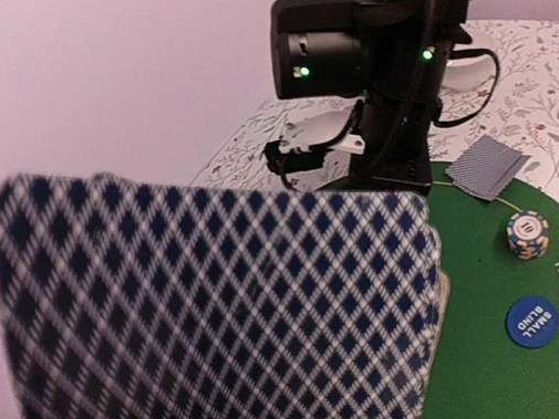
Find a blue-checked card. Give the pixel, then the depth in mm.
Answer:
(223, 325), 52 mm

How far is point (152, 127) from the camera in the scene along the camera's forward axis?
2.041ft

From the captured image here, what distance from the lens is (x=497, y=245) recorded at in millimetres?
329

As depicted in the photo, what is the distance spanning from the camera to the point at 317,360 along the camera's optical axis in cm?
5.3

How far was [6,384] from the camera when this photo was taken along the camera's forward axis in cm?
48.8

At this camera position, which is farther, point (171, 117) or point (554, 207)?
point (171, 117)

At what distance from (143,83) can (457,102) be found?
505 millimetres

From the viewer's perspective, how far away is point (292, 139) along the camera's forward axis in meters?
0.325

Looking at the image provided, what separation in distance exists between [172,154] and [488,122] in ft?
1.707

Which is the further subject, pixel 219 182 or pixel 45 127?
pixel 219 182

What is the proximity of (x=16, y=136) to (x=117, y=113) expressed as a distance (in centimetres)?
17.5

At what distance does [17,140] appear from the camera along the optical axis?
18.42 inches

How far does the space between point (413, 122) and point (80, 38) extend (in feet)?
1.714

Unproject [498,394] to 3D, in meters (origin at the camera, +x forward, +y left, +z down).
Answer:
(0.244, -0.176, 0.150)

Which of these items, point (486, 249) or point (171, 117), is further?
point (171, 117)

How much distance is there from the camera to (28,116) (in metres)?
0.472

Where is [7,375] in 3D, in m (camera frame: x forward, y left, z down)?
(0.492, 0.473, 0.283)

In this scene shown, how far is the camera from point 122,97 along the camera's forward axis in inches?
22.54
